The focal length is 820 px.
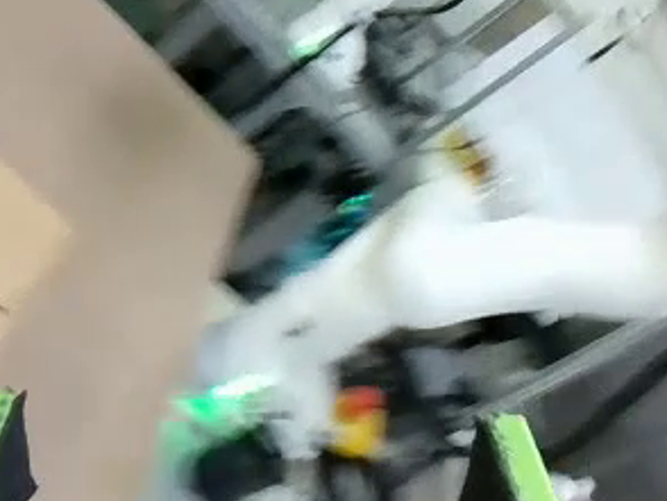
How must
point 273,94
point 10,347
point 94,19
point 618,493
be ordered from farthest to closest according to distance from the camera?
point 618,493, point 273,94, point 94,19, point 10,347

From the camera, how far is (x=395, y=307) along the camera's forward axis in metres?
0.90

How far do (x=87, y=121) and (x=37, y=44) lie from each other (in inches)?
4.41

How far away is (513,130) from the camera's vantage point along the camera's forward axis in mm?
1979

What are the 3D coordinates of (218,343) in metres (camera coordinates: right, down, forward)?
(-0.140, 0.115, 1.007)

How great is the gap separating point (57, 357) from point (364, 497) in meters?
0.59

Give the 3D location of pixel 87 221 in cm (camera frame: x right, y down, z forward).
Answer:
(-24.5, -2.9, 79.8)

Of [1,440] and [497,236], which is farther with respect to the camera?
[497,236]

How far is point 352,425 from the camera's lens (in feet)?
3.63

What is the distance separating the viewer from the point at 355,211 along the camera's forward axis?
233.0 cm

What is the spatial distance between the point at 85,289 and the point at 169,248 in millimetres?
148

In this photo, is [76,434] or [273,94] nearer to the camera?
[76,434]

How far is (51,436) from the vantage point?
62.9cm

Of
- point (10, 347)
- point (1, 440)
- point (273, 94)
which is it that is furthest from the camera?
point (273, 94)

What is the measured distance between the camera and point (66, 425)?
65.0 centimetres

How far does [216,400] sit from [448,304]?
12.53 inches

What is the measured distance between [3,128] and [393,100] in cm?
147.1

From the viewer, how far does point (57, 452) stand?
628 mm

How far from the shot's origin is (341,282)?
94.5 cm

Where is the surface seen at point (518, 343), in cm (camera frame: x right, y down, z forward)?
(60.6, 30.1, 263.5)

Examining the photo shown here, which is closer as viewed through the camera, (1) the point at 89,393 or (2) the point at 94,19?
(1) the point at 89,393

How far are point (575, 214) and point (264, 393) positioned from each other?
126.5cm

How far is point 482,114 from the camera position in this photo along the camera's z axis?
1989mm
